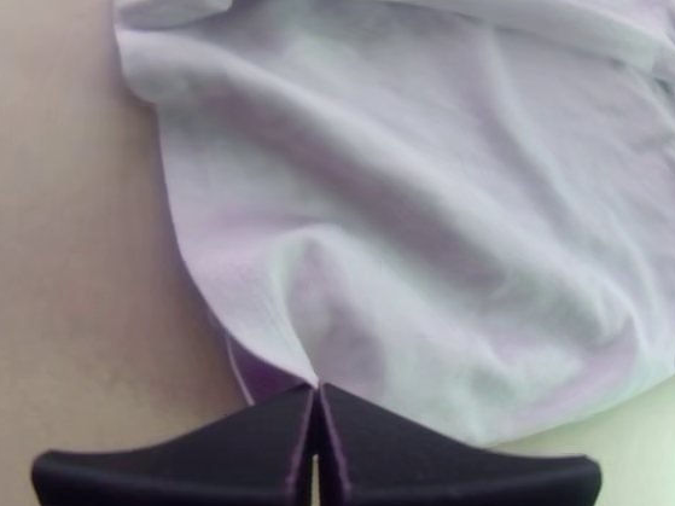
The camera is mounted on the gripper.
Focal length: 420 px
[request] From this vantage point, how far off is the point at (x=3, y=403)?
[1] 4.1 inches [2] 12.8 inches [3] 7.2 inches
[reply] 1
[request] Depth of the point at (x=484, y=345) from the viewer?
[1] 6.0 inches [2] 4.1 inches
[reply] 1
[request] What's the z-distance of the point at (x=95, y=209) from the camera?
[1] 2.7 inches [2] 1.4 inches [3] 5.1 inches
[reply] 3
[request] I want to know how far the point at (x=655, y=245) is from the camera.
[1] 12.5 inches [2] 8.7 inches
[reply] 2
